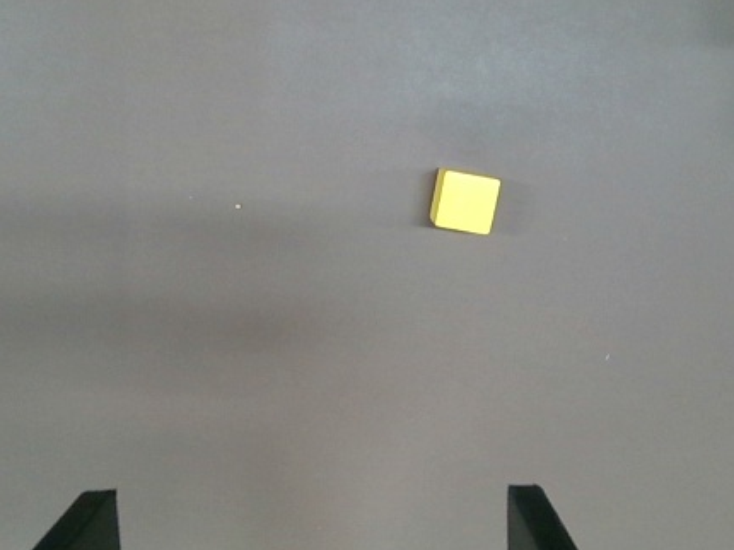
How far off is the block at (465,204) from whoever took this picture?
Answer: The camera sees the block at (465,204) at a depth of 58.3 cm.
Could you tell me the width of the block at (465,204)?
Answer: For the block at (465,204), the width is 5.9 cm.
